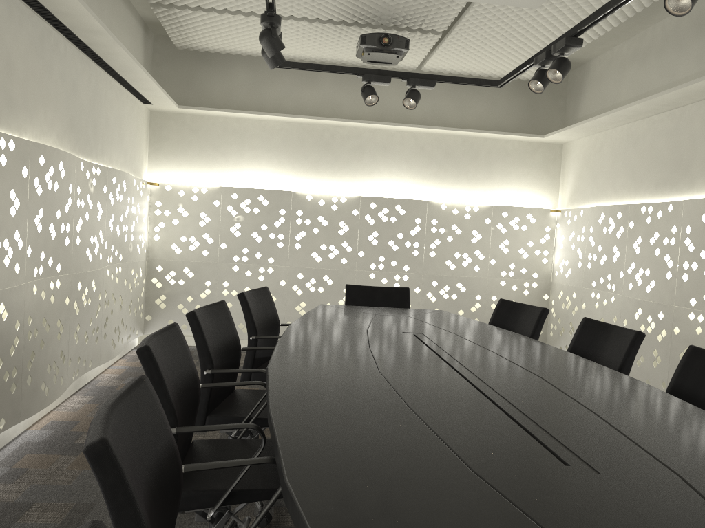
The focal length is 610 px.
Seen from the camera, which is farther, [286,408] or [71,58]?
[71,58]

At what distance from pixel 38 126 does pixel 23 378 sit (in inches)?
48.0

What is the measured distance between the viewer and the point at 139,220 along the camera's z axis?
15.9ft

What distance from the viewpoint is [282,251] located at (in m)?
5.28

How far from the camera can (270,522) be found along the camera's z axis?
2.22 m

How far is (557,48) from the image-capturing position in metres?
2.94

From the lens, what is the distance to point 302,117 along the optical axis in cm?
514

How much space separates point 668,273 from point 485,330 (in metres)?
1.77

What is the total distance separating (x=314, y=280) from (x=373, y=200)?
886 mm

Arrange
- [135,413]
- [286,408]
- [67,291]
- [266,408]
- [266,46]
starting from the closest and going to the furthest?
1. [135,413]
2. [286,408]
3. [266,408]
4. [266,46]
5. [67,291]

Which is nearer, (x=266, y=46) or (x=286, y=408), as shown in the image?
(x=286, y=408)

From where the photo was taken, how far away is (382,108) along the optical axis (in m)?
5.44

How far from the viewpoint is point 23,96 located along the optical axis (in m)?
2.81

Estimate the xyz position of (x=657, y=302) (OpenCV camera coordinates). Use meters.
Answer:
(1.95, 0.25, 3.92)

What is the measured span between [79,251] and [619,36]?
4.05 m

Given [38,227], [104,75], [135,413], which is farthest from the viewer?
[104,75]

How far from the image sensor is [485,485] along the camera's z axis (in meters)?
1.06

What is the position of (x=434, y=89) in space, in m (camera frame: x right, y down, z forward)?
(0.73, -1.57, 5.48)

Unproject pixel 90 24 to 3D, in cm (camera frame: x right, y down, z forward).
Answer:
(-128, -117, 299)

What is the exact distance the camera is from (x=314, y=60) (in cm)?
509

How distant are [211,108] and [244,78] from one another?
466 mm

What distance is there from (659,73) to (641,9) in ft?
2.50

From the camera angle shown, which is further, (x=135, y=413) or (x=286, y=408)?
(x=286, y=408)
